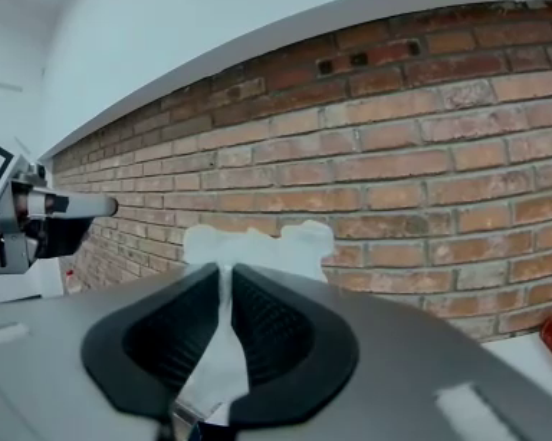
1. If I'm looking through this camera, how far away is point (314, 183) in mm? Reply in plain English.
From the lens, point (314, 183) is about 472 mm away.
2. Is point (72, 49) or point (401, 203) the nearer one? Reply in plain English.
Comparing point (72, 49) with point (401, 203), the nearer to the camera is point (401, 203).
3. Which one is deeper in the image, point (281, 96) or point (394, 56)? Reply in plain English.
Out of point (394, 56) and point (281, 96), the one further from the camera is point (281, 96).
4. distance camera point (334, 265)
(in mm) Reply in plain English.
Point (334, 265) lies at roughly 487 mm from the camera.
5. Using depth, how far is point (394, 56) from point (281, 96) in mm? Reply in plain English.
Taking depth into account, point (394, 56) and point (281, 96) are 266 mm apart.
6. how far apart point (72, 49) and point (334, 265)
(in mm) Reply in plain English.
distance from point (72, 49) to point (334, 265) is roughly 1760 mm
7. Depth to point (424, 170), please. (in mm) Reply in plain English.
Point (424, 170) has a depth from the camera of 386 mm.
